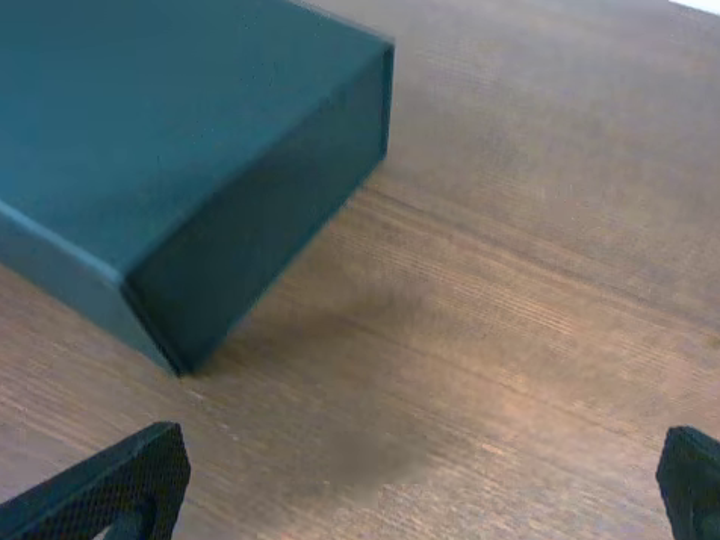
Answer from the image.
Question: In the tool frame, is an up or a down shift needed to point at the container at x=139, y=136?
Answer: up

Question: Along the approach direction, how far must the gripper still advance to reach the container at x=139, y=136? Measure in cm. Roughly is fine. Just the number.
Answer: 13

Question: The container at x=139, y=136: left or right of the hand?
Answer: left

